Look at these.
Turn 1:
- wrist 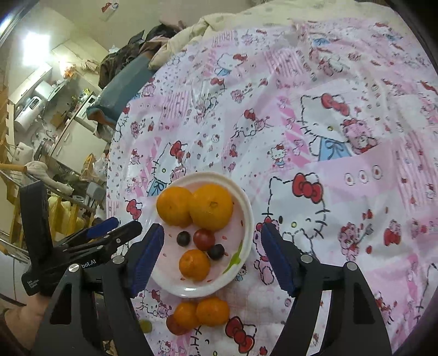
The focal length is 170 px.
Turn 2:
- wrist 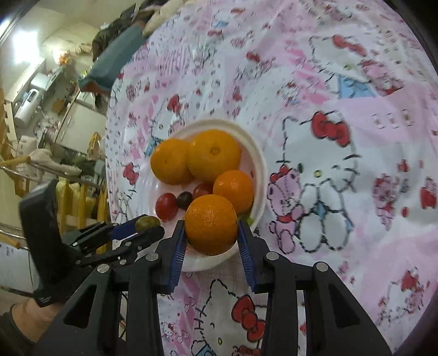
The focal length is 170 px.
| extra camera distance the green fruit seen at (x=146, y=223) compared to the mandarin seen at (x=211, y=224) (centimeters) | 8 |
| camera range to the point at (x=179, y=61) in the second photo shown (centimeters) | 34 |
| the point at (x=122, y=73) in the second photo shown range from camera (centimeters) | 37 |
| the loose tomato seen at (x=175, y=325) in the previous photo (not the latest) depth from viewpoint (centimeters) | 18 |
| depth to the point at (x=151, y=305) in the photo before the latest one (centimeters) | 23 |
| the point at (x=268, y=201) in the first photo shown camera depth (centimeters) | 21 |
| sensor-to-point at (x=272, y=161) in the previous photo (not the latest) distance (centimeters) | 23 |
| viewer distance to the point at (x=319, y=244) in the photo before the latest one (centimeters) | 15 |
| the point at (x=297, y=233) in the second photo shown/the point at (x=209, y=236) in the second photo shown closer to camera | point at (x=209, y=236) in the second photo shown |
